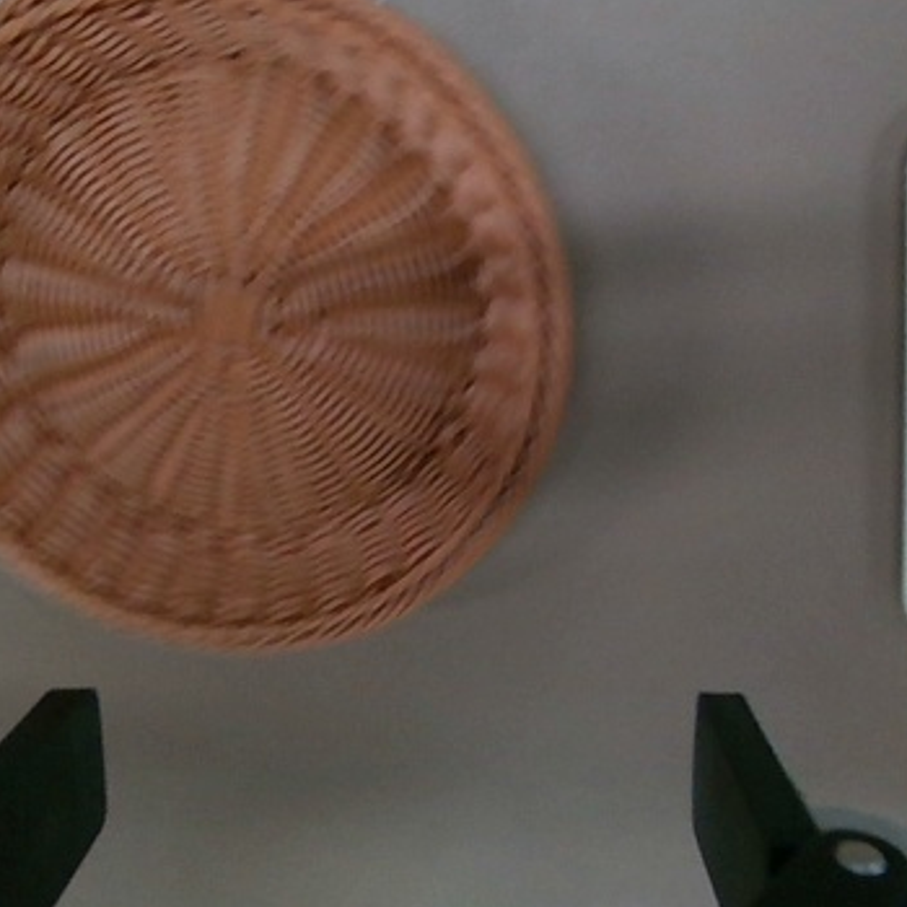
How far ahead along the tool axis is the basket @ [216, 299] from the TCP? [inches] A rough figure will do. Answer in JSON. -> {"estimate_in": 12}
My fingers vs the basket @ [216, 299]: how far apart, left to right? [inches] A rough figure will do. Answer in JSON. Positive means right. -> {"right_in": -4}
